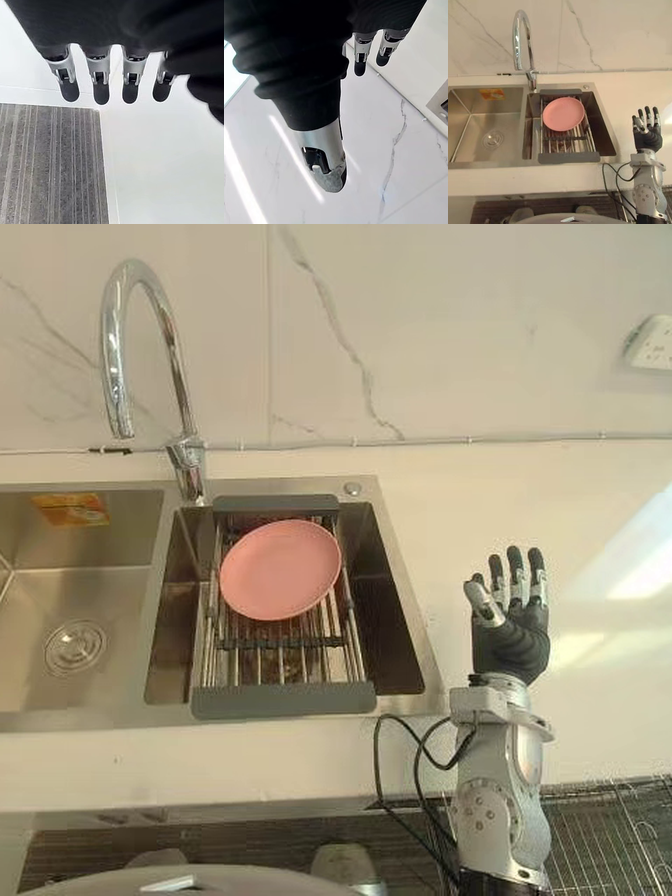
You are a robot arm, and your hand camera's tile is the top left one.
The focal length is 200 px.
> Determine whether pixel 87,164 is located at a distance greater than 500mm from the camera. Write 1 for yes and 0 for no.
1
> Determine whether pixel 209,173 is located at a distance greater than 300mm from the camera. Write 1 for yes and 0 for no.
0
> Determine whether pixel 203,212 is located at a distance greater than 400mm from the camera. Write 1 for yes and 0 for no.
0
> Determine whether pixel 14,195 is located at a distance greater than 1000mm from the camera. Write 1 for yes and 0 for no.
0
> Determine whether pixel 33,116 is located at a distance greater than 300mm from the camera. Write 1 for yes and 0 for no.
1
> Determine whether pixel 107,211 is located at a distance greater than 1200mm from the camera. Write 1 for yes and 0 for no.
0
